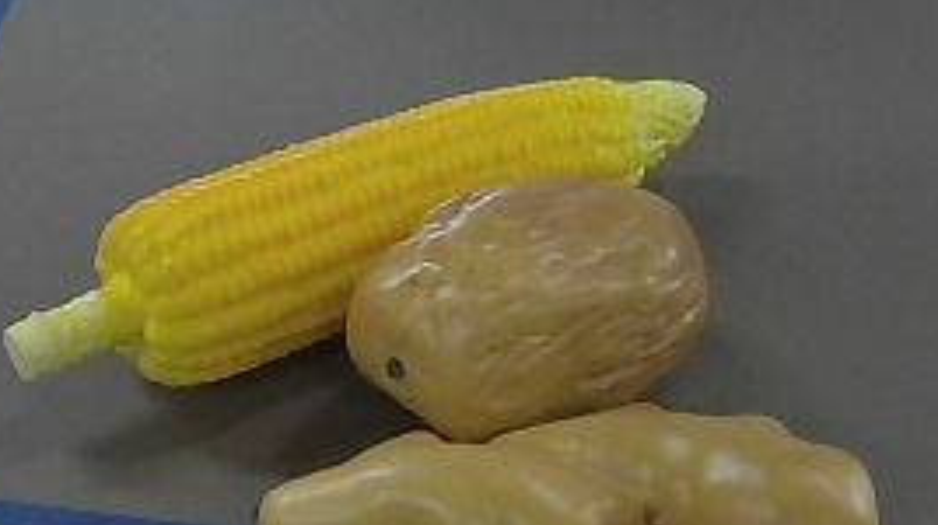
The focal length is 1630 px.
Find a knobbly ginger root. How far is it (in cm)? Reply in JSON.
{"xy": [544, 505], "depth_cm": 35.1}
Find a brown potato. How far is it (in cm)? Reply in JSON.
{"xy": [544, 302], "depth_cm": 36.5}
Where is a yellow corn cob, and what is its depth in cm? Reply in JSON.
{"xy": [232, 267], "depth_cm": 38.6}
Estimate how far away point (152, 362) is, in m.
0.400
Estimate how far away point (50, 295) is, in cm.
44.4
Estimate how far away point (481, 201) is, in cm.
38.7
